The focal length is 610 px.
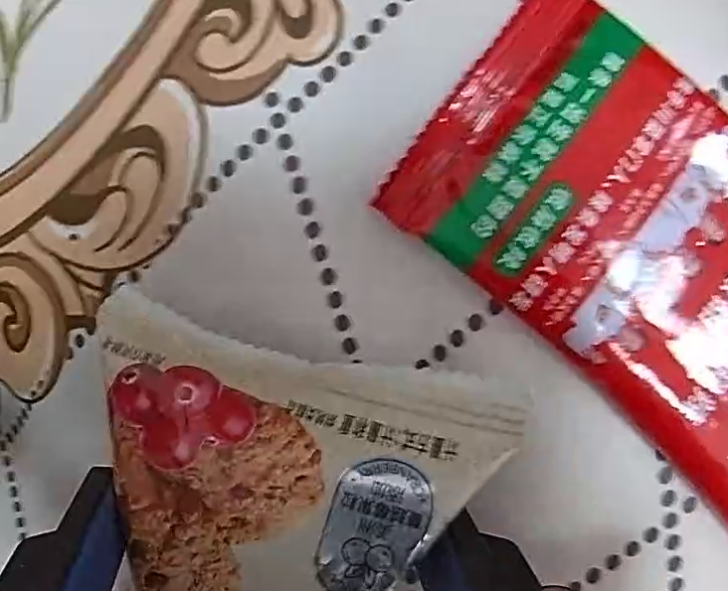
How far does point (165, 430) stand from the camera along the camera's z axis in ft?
0.319

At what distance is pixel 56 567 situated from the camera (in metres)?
0.080

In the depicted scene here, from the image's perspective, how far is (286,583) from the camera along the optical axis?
0.330 ft

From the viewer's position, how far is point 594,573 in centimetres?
10.4

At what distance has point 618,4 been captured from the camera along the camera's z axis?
0.347 feet

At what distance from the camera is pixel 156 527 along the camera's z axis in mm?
100
